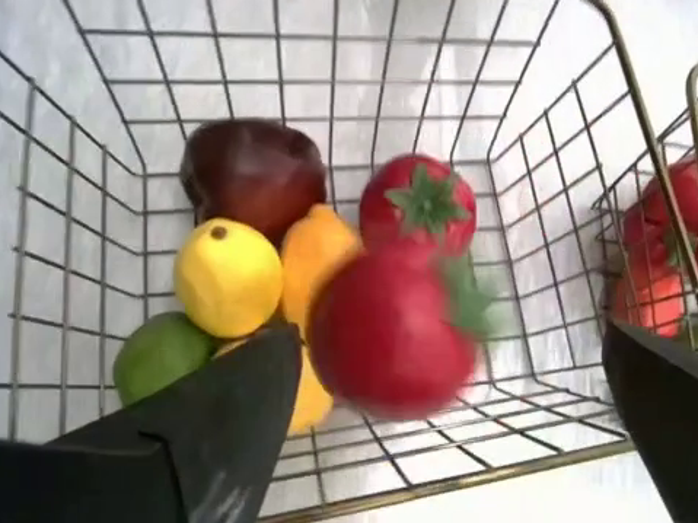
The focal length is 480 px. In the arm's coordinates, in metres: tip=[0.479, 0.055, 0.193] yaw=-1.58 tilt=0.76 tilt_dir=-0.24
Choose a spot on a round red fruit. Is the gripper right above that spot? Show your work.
Round red fruit: at (389, 328)
Spot straight below the gripper: (427, 363)
Gap right in the picture ≈ -0.011 m
Gap up in the picture ≈ 0.009 m
Picture right, in the arm's axes = (cos(yaw), sin(yaw)) = (cos(-1.58), sin(-1.58)) = (-0.009, -1.000)
Picture up, in the arm's axes = (-sin(yaw), cos(yaw)) = (1.000, -0.009)
Move = gap right · picture right + gap up · picture up = -0.011 · (-0.009, -1.000) + 0.009 · (1.000, -0.009) = (0.009, 0.011) m
Target = tip + move = (0.479, 0.055) + (0.009, 0.011) = (0.488, 0.066) m
Distance to move = √(0.009² + 0.011²) = 0.014 m
Lined up (within 0.02 m)? 0.014 < 0.02, so yes
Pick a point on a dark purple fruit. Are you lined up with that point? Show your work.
Dark purple fruit: at (251, 175)
Spot straight below the gripper: (427, 363)
Gap right in the picture ≈ -0.068 m
Gap up in the picture ≈ 0.109 m
Picture right, in the arm's axes = (cos(yaw), sin(yaw)) = (cos(-1.58), sin(-1.58)) = (-0.009, -1.000)
Picture up, in the arm's axes = (-sin(yaw), cos(yaw)) = (1.000, -0.009)
Move = gap right · picture right + gap up · picture up = -0.068 · (-0.009, -1.000) + 0.109 · (1.000, -0.009) = (0.110, 0.067) m
Target = tip + move = (0.479, 0.055) + (0.110, 0.067) = (0.589, 0.122) m
Distance to move = √(0.110² + 0.067²) = 0.129 m
Lined up (within 0.02 m)? 0.129 ≥ 0.02, so no
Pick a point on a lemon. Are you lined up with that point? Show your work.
Lemon: at (229, 277)
Spot straight below the gripper: (427, 363)
Gap right in the picture ≈ -0.070 m
Gap up in the picture ≈ 0.050 m
Picture right, in the arm's axes = (cos(yaw), sin(yaw)) = (cos(-1.58), sin(-1.58)) = (-0.009, -1.000)
Picture up, in the arm's axes = (-sin(yaw), cos(yaw)) = (1.000, -0.009)
Move = gap right · picture right + gap up · picture up = -0.070 · (-0.009, -1.000) + 0.050 · (1.000, -0.009) = (0.051, 0.070) m
Target = tip + move = (0.479, 0.055) + (0.051, 0.070) = (0.530, 0.125) m
Distance to move = √(0.051² + 0.070²) = 0.087 m
Lined up (within 0.02 m)? 0.087 ≥ 0.02, so no
